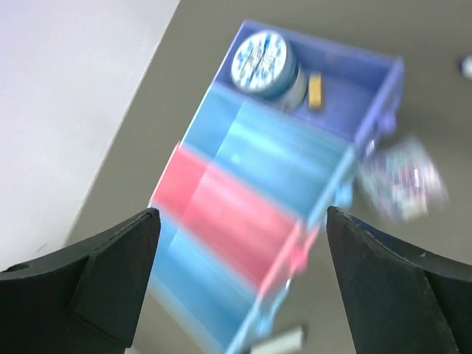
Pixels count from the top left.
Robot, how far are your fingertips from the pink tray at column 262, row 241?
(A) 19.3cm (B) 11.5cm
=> A
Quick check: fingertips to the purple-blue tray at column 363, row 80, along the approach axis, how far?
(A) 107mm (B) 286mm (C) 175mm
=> C
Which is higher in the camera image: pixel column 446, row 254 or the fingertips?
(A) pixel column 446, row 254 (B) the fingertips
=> B
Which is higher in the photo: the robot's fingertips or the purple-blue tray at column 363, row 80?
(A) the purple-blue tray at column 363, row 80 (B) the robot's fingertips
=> A
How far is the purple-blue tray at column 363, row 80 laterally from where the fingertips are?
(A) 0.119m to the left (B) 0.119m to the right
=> B
